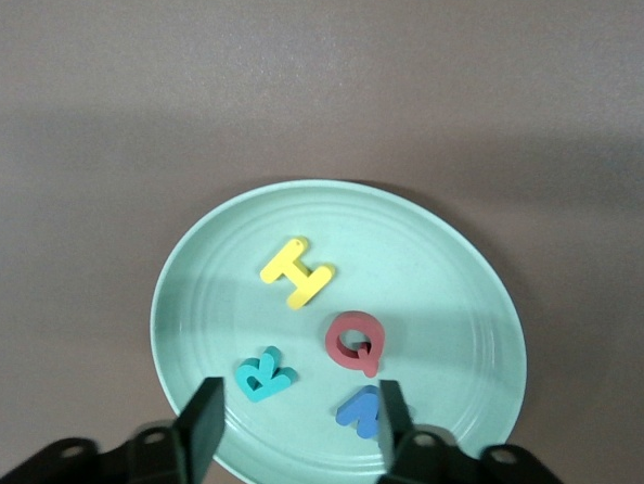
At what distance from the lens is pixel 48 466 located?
0.099 metres

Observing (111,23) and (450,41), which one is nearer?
(450,41)

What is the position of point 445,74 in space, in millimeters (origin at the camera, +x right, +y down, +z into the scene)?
(56, -77, 193)

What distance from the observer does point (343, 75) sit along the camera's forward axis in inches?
7.96

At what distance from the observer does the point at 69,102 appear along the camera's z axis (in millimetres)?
234

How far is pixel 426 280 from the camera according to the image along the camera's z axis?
217 millimetres

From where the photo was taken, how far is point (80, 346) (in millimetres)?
284

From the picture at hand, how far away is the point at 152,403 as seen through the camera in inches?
11.29

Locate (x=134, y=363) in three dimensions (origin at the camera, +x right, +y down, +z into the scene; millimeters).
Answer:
(-125, 81, 279)

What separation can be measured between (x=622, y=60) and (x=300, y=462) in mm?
273

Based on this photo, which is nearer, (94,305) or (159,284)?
(159,284)

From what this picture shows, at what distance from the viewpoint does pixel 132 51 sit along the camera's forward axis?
219 mm

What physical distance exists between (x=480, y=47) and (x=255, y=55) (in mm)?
105

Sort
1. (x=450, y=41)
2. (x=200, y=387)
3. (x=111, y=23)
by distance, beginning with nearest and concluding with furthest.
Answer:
(x=200, y=387)
(x=450, y=41)
(x=111, y=23)

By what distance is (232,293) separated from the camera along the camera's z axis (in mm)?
243

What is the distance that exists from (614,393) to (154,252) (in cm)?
27.0

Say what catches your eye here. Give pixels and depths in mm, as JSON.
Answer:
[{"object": "mint green plate", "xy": [445, 315], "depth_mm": 220}, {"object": "yellow letter", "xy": [296, 272], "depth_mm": 225}]

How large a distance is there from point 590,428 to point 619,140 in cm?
15.6
